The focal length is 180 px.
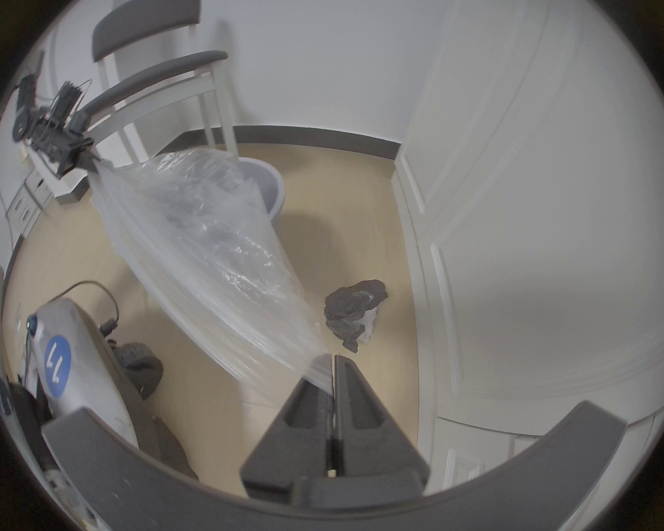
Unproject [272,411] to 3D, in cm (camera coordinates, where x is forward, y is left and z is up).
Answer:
(29.9, 12.1, -29.7)

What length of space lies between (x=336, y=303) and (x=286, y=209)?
387 mm

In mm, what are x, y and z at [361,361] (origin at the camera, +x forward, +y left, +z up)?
(378, -66, -215)

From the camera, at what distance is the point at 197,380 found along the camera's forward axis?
0.30m

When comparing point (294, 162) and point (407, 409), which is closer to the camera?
point (407, 409)

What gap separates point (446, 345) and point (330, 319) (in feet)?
0.73

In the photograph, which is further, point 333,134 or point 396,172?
point 333,134

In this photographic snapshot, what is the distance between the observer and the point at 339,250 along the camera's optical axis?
0.51 metres

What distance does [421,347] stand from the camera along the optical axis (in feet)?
1.26

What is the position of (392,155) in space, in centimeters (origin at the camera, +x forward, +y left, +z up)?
(80.9, -30.8, 55.5)

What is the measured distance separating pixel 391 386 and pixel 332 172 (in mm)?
756

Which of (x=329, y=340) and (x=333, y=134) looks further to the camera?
(x=333, y=134)

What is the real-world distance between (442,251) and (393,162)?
2.259 feet

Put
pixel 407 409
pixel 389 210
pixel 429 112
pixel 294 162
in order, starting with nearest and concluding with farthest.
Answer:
pixel 407 409
pixel 429 112
pixel 389 210
pixel 294 162

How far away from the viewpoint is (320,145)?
2.608 feet

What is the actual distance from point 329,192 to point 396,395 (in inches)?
25.39

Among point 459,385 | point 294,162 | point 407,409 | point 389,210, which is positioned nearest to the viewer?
point 459,385

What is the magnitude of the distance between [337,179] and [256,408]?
763mm

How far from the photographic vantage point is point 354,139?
0.76m

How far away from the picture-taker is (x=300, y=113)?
2.159 feet

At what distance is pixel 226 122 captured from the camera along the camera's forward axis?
13.77 inches

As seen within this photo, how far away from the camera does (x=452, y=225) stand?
31.1cm

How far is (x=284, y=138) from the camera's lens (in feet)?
2.50
